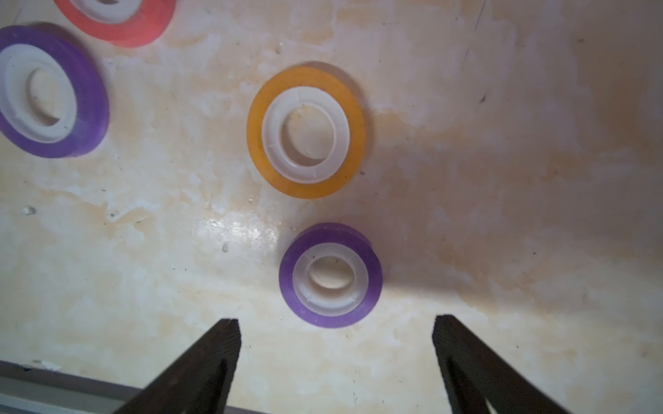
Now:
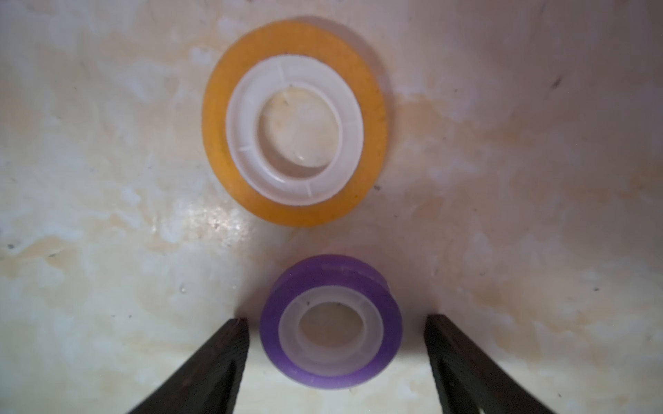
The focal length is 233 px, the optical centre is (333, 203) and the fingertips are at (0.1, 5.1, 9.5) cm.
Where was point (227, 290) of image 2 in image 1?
[256, 249]
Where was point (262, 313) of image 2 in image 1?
[280, 265]
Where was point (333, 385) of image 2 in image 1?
[332, 324]
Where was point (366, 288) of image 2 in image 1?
[355, 245]
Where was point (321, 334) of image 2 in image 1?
[323, 284]
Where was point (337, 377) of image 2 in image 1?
[334, 317]
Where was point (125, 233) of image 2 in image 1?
[188, 206]
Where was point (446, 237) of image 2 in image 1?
[413, 210]
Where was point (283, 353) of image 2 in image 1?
[295, 295]
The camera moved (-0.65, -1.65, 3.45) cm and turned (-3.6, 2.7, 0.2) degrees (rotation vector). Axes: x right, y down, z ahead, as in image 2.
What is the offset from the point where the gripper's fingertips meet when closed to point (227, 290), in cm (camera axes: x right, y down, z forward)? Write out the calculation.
Same point in image 1: (256, 249)
Lens distortion: small
Corrected for the turn = (256, 249) rotated by (3.6, -2.7, -0.2) degrees = (245, 235)
Disparity in y = 235 - 290 = -55 px
Pixels from centre = 235 - 203 = 32 px
Depth = (focal length · move down - pixels from centre · move ahead) / disparity = (233 · (-1.65) - 32 · 3.45) / (-55) = (-384.45 - 110.4) / (-55) = -494.85 / (-55) = 9.0 cm
Right of the camera ≈ -4.1 cm
Down from the camera ≈ 3.1 cm
From the fingertips = (right, down, depth) - fingertips = (-4.1, 3.1, 9.0) - (0.1, 5.1, 9.5) = (-4.2, -2.0, -0.5) cm
Would closing now pinch that exact spot? no
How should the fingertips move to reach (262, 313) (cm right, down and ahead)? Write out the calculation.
Same point in image 1: (280, 265)
Lens distortion: small
Corrected for the turn = (280, 265) rotated by (3.6, -2.7, -0.2) degrees = (269, 250)
Disparity in y = 250 - 313 = -63 px
Pixels from centre = 250 - 203 = 47 px
Depth = (focal length · move down - pixels from centre · move ahead) / disparity = (233 · (-1.65) - 47 · 3.45) / (-63) = (-384.45 - 162.15) / (-63) = -546.6 / (-63) = 8.7 cm
Right of the camera ≈ -2.7 cm
Down from the camera ≈ 3.8 cm
From the fingertips = (right, down, depth) - fingertips = (-2.7, 3.8, 8.7) - (0.1, 5.1, 9.5) = (-2.8, -1.3, -0.8) cm
Would closing now pinch that exact spot? maybe
